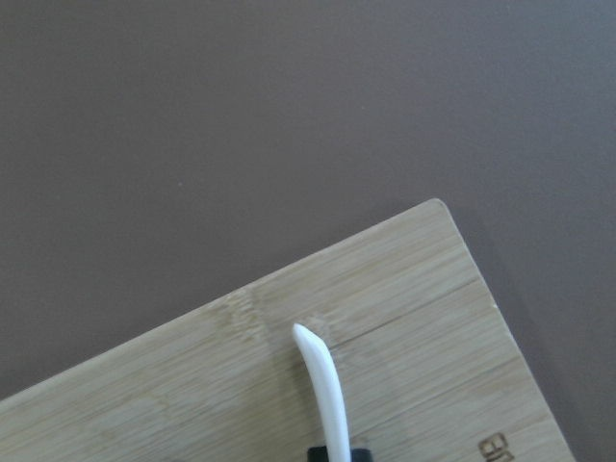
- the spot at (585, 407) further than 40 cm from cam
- no
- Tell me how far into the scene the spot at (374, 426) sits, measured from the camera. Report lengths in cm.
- 15.7 cm
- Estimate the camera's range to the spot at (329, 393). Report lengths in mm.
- 148 mm
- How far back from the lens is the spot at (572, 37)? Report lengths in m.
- 0.190 m
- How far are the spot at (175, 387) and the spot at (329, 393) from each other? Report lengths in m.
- 0.055 m
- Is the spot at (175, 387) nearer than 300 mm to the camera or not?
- yes
